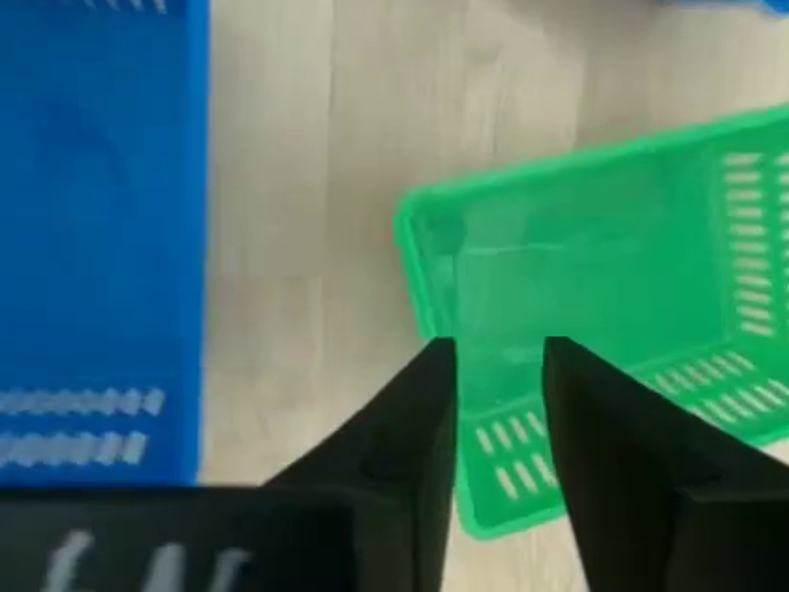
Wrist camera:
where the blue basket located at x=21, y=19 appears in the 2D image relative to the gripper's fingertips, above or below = above
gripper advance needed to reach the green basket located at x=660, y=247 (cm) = 12.9
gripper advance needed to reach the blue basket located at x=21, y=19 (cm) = 9.7
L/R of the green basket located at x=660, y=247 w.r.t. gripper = right
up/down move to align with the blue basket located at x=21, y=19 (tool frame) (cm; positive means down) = -5.9
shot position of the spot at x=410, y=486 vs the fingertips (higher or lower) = lower
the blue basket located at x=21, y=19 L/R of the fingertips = left
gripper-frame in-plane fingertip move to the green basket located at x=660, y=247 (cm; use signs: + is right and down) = [7.5, 2.5]
